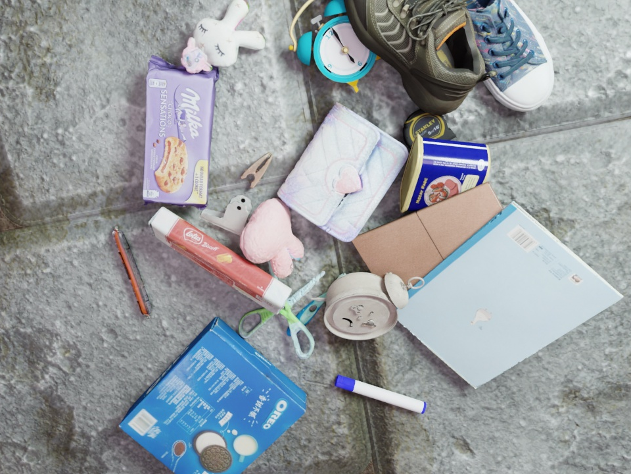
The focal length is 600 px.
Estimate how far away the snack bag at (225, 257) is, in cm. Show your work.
Edges: (152, 217), (285, 302)
Actual size: about 22.8 cm
Size in the image = sqrt((285 - 152)^2 + (302 - 217)^2) = 158 px
Distance = focal length * actual size / size in the image = 600 * 22.8 / 158 = 86.6 cm
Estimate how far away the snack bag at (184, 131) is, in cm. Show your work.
Edges: (182, 68), (170, 204)
Actual size: about 19.2 cm
Size in the image = sqrt((182 - 170)^2 + (204 - 68)^2) = 137 px
Distance = focal length * actual size / size in the image = 600 * 19.2 / 137 = 84.1 cm
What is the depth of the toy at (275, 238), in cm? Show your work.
Edges: (287, 207), (249, 260)
Actual size: about 9.3 cm
Size in the image = sqrt((287 - 249)^2 + (260 - 207)^2) = 65 px
Distance = focal length * actual size / size in the image = 600 * 9.3 / 65 = 85.8 cm
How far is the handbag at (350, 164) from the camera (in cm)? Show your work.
Edges: (375, 125), (311, 223)
Actual size: about 16.1 cm
Size in the image = sqrt((375 - 311)^2 + (223 - 125)^2) = 117 px
Distance = focal length * actual size / size in the image = 600 * 16.1 / 117 = 82.6 cm
